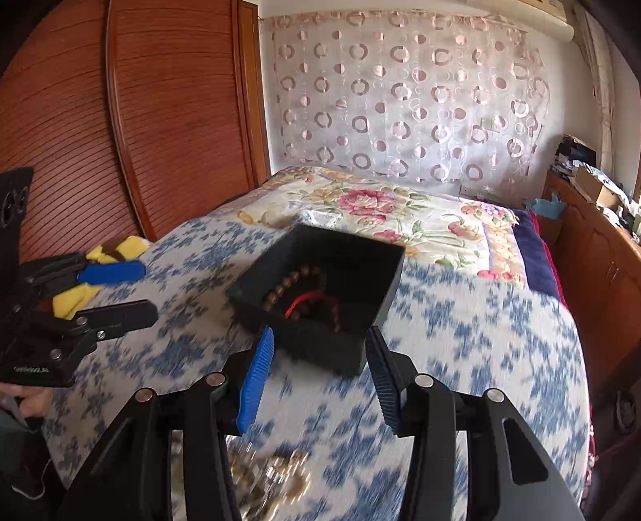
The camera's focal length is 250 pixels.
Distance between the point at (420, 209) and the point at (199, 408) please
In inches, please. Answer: 45.8 inches.
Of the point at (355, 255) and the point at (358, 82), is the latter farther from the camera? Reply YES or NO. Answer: YES.
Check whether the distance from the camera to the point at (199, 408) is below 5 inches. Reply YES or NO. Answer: YES.
